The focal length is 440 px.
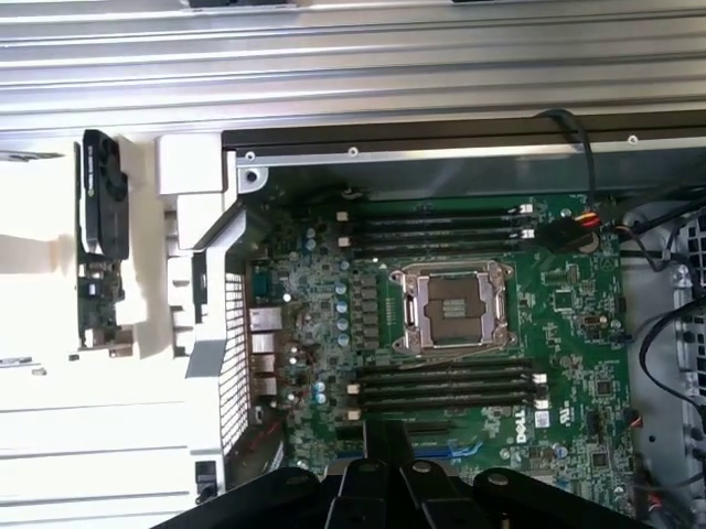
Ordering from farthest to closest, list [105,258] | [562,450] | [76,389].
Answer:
1. [76,389]
2. [562,450]
3. [105,258]

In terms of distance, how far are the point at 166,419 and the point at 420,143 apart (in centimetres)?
31.6

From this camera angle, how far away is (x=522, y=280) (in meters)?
0.36

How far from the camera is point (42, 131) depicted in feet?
1.26

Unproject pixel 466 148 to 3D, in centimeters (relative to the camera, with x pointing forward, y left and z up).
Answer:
(21.2, -5.6, 6.0)

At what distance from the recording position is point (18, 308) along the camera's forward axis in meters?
0.37

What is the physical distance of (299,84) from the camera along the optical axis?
38.4cm

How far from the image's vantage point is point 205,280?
0.735 ft

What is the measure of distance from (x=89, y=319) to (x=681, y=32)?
54.0cm

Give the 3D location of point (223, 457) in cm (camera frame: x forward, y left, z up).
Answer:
(20.8, 6.2, -9.1)

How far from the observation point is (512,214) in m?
0.36

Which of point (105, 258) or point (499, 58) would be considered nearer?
point (105, 258)

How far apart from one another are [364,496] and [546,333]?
31.2 centimetres

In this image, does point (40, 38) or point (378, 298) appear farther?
point (40, 38)

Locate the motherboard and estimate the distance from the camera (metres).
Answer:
[563, 320], 0.360 metres

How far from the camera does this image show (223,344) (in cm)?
22.1

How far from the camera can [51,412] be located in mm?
372

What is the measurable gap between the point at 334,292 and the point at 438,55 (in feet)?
0.75
